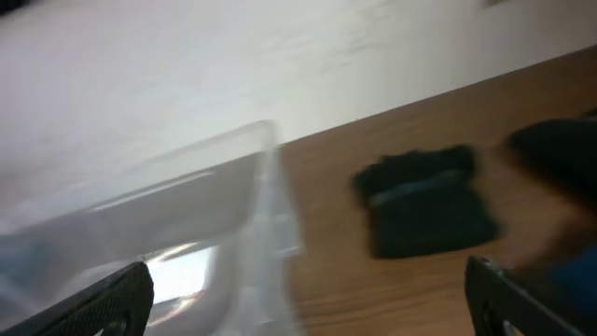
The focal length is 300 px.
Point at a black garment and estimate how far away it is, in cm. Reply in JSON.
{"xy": [430, 217], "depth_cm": 28.7}
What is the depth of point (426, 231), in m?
0.280
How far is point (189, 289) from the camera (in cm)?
35.8
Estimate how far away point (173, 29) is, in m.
0.533
